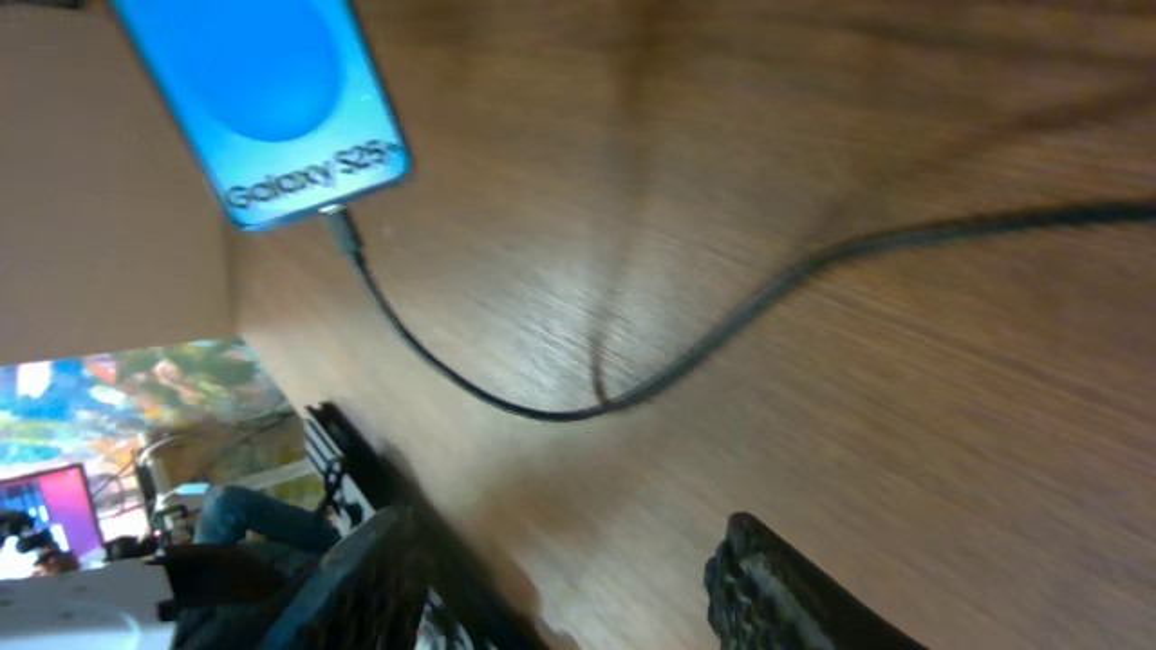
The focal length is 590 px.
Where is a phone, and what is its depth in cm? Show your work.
Position in the image: (259, 64)
Endpoints: (177, 122), (366, 46)
Apparent size = sqrt((366 - 177)**2 + (122 - 46)**2) = 204 px
Actual size ~ 7.3 cm
Distance = focal length * actual size / apparent size = 590 * 7.3 / 204 = 21.1 cm
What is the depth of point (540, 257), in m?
0.286
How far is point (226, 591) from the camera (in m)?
0.323
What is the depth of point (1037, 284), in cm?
14.3
